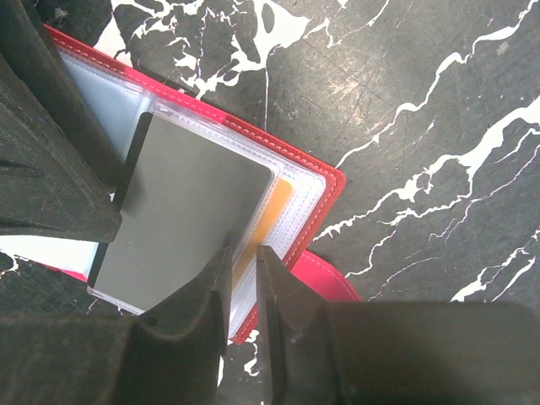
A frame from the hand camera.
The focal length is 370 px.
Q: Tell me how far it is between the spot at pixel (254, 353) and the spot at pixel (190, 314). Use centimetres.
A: ~13.8 centimetres
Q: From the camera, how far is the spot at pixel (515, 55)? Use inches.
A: ~5.7 inches
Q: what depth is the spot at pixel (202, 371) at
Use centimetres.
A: ~6.9 centimetres
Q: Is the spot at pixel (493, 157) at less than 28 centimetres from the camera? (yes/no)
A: yes
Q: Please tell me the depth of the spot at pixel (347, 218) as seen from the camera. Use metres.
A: ~0.171 metres
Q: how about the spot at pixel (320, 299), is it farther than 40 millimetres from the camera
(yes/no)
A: yes
